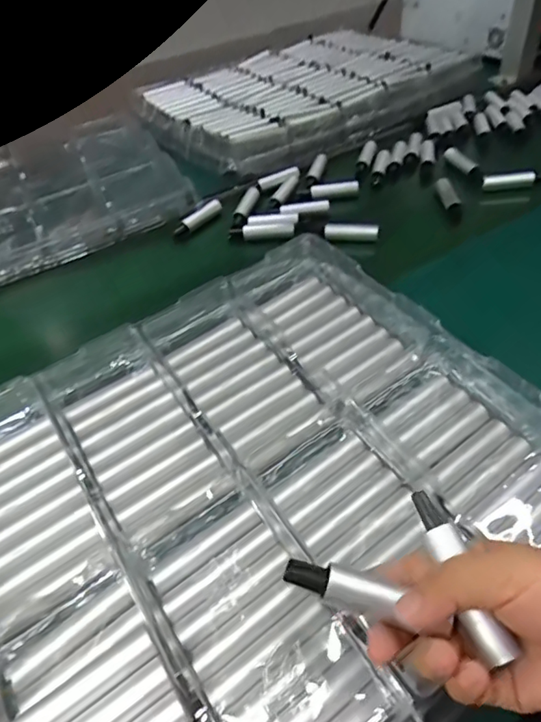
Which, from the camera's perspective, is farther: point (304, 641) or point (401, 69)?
point (401, 69)

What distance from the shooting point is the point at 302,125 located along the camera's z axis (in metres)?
0.750

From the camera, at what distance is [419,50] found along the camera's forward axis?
0.922 meters

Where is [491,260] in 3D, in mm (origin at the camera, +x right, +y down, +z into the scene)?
(339, -154, 786)

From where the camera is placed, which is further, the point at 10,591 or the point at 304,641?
the point at 10,591

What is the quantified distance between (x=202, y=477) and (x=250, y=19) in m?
1.104

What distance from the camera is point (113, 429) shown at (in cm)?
43.9

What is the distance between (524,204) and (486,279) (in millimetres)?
145

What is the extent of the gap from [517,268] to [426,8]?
2.124 ft

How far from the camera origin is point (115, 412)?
0.454m

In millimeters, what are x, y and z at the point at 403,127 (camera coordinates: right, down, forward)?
(211, -371, 816)

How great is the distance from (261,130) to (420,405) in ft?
1.646

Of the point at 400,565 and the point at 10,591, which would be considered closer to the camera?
the point at 400,565

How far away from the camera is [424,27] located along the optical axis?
107.0 cm

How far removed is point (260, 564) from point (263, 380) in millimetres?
167

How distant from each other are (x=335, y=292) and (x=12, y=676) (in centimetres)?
40.7

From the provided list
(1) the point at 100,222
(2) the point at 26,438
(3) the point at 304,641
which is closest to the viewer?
(3) the point at 304,641

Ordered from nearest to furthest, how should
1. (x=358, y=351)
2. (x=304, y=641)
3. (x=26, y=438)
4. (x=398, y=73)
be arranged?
(x=304, y=641) < (x=26, y=438) < (x=358, y=351) < (x=398, y=73)

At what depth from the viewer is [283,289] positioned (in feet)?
1.774

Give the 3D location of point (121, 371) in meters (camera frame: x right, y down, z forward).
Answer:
(-0.138, 0.010, 0.474)

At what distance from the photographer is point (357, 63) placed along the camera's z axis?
900mm

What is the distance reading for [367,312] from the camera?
498 mm

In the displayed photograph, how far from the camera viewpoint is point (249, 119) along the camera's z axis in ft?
2.560
